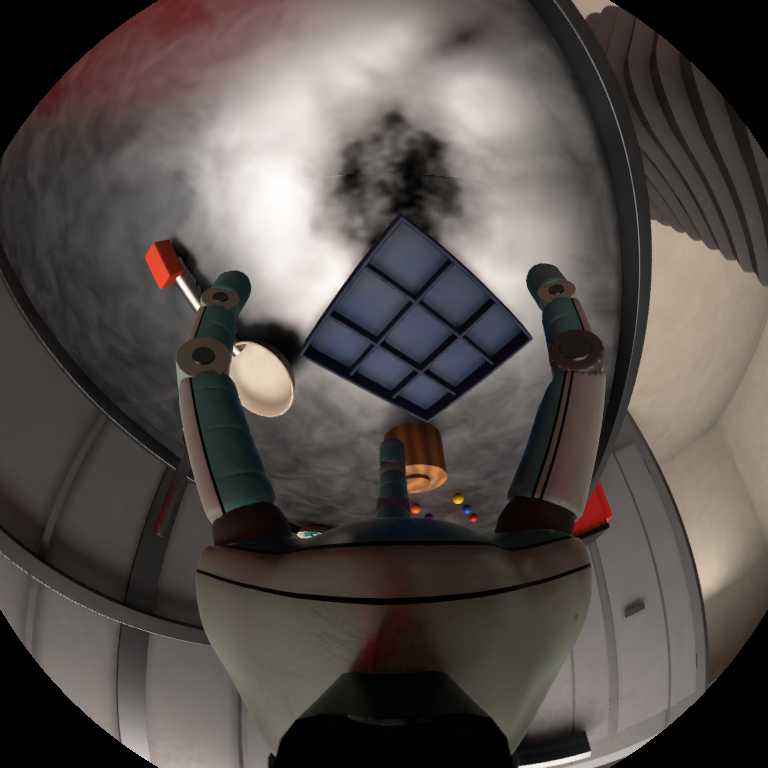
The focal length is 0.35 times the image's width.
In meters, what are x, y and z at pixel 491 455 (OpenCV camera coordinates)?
(0.152, 0.101, 0.350)

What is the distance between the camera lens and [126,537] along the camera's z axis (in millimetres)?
463

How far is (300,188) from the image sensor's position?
5.42 inches

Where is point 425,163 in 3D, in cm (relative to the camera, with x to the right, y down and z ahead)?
(2.6, -13.9, 12.8)

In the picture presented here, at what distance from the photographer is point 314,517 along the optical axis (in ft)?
1.745

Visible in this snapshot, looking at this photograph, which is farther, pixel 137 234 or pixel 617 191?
pixel 137 234

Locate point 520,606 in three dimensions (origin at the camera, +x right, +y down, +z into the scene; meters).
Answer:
(0.017, 0.028, 0.022)

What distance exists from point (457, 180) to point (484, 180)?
0.019 meters

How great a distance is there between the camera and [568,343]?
6.5cm

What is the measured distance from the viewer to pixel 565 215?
0.140m

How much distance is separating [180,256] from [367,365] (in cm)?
19.3

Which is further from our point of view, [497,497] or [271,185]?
[497,497]

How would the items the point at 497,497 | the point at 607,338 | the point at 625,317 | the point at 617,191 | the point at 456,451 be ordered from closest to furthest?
the point at 617,191 → the point at 625,317 → the point at 607,338 → the point at 456,451 → the point at 497,497

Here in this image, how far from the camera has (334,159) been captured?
125 mm

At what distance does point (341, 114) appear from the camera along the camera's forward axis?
103 mm

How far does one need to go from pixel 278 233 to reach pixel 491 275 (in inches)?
6.25

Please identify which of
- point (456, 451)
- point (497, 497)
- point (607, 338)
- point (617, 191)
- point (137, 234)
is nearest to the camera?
point (617, 191)

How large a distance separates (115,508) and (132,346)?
0.749 metres

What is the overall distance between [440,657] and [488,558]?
0.013 m

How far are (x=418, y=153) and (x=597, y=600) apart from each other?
6.890ft

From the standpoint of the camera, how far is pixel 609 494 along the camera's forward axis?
50.58 inches

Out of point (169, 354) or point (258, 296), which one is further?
point (169, 354)

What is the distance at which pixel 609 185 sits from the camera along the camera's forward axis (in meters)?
0.113
